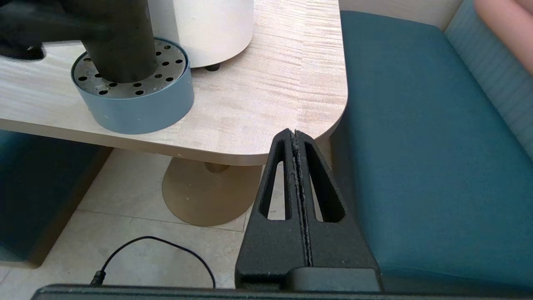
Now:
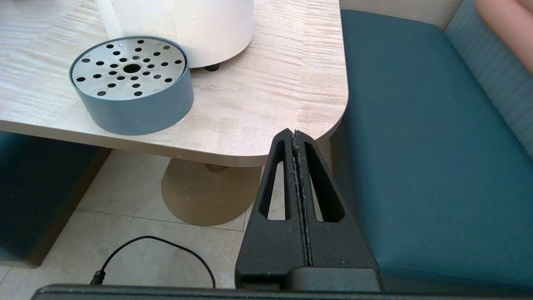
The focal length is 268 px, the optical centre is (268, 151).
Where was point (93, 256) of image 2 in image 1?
[93, 256]
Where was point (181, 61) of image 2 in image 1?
[182, 61]
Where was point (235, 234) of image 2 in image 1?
[236, 235]
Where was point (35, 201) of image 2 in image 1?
[35, 201]
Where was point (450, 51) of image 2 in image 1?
[450, 51]
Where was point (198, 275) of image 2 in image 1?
[198, 275]
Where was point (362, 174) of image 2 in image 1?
[362, 174]
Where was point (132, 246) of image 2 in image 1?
[132, 246]
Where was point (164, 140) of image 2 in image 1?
[165, 139]
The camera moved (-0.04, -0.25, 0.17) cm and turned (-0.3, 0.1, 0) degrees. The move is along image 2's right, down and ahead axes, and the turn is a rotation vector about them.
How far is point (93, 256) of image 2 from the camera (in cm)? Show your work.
Same point in image 1: (93, 256)
Lens distortion: small
With the camera's turn undone = (93, 256) rotated by (0.3, -0.1, 0) degrees = (93, 255)
Disparity in y = 255 − 256 = -1 px, too small to triangulate
Depth ≈ 85.9 cm
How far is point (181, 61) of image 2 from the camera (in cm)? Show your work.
Same point in image 1: (182, 61)
Lens distortion: small
With the camera's turn undone = (182, 61) rotated by (0.3, -0.1, 0) degrees = (181, 59)
Disparity in y = 59 − 61 = -2 px, too small to triangulate
Depth ≈ 29.3 cm
